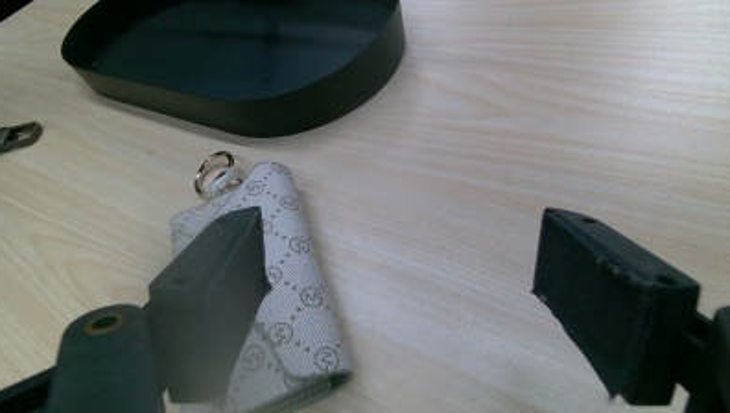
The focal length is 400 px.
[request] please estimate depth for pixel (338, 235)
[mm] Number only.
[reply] 190
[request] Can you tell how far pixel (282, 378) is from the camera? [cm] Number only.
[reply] 13.6
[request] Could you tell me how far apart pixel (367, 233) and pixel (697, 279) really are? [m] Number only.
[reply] 0.127
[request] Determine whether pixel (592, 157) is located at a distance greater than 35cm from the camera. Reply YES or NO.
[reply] NO
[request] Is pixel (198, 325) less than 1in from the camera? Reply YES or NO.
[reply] NO
